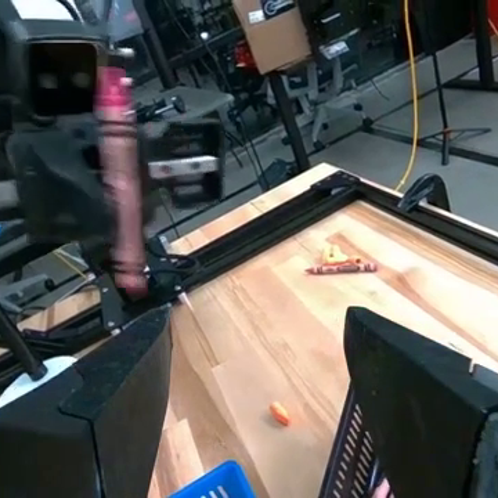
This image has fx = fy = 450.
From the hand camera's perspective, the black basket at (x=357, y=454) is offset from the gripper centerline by 20.4 centimeters down.
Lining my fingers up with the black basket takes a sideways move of 8.9 centimeters to the right.
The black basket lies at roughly 33.1 centimeters from the camera.
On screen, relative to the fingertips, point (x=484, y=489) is lower.
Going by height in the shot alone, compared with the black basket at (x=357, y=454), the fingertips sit higher.
